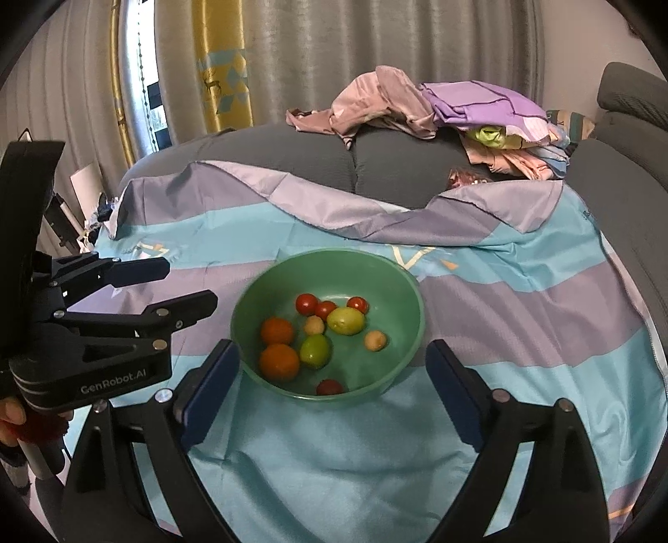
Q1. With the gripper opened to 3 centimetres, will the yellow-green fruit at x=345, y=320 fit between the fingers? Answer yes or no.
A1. No

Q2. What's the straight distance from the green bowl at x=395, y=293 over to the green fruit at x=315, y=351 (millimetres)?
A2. About 118 millimetres, straight-line.

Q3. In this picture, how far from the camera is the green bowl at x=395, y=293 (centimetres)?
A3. Its depth is about 30.8 centimetres.

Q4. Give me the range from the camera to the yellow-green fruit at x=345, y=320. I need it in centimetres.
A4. Roughly 30.7 centimetres from the viewpoint.

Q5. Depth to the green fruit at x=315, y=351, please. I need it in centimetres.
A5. Close to 27.5 centimetres.

